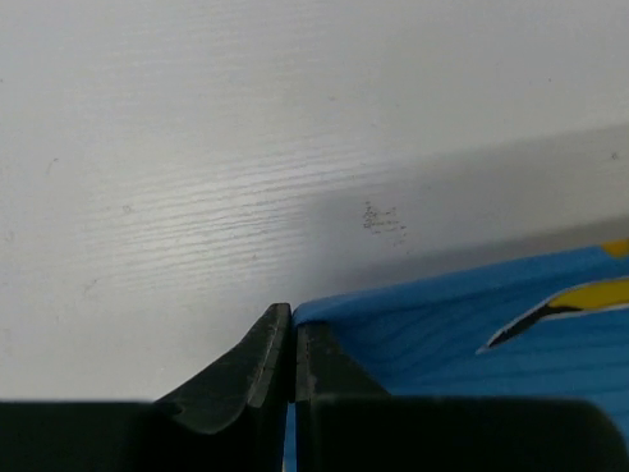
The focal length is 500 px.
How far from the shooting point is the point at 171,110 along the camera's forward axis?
22.0 centimetres

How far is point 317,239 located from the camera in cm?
21.9

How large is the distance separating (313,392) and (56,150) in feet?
0.627

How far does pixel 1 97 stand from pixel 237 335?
0.148 metres

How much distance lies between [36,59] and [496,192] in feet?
0.687

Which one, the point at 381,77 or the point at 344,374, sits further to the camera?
the point at 381,77

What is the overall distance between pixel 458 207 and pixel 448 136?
0.102ft

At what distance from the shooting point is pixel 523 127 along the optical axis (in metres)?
0.217

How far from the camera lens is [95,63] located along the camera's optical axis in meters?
0.220

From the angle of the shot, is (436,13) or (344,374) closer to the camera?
(344,374)

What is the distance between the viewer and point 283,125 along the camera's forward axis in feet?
0.719

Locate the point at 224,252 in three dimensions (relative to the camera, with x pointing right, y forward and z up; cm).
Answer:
(-4.0, 22.0, -0.7)

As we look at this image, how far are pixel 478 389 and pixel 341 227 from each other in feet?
0.295

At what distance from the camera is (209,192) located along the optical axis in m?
0.220

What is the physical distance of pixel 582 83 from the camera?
21.7 centimetres

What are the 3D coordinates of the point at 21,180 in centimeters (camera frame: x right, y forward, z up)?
(-13.0, 22.1, 2.4)

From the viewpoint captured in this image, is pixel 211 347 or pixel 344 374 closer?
pixel 344 374

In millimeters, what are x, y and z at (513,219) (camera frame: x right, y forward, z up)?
(87, 217, 7)

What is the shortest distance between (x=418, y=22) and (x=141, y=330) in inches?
7.14

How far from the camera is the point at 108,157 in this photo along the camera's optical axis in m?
0.221

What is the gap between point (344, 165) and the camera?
219 millimetres
